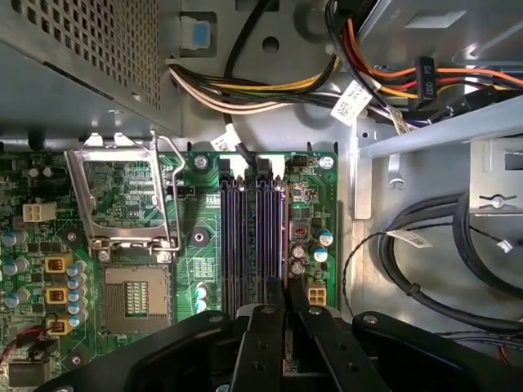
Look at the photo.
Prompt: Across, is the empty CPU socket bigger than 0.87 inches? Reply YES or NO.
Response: YES

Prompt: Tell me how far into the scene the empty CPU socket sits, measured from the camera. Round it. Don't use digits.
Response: Seven inches

